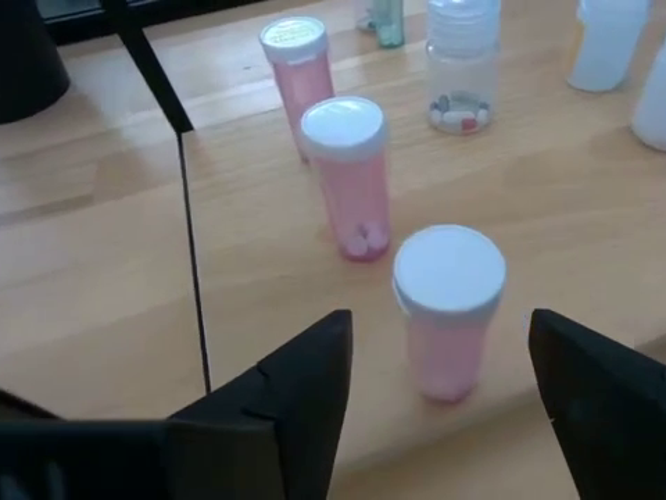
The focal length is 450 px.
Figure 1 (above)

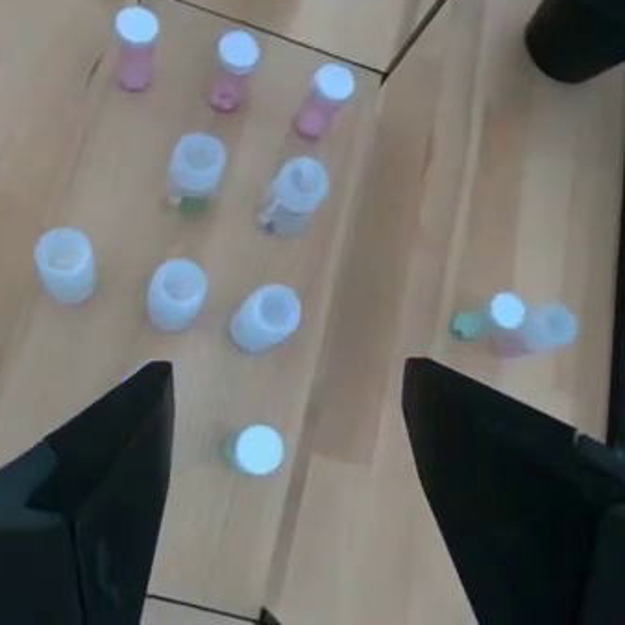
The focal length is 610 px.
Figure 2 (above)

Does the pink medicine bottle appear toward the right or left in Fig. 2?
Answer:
Left
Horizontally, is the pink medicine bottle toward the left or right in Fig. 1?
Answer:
Right
